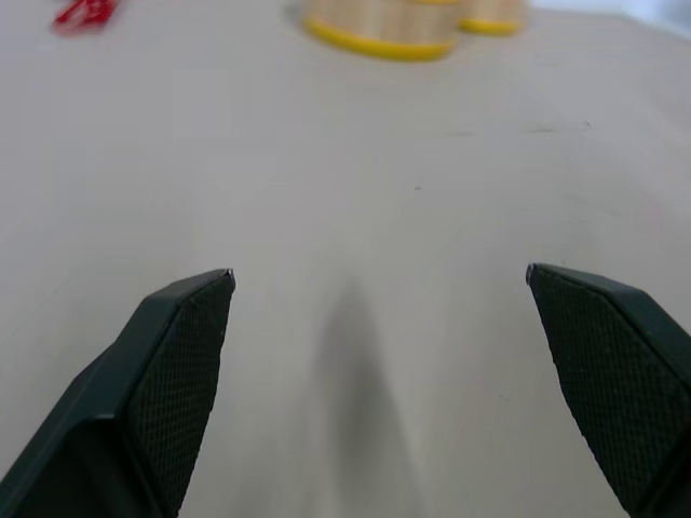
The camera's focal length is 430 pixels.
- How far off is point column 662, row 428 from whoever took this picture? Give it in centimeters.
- Somewhere near 6.0 cm.
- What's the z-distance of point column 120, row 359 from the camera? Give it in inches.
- Roughly 2.4 in.
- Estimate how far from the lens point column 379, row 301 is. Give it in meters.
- I'd estimate 0.185 m.
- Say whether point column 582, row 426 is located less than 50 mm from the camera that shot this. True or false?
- False.
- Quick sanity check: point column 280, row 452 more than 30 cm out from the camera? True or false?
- False.
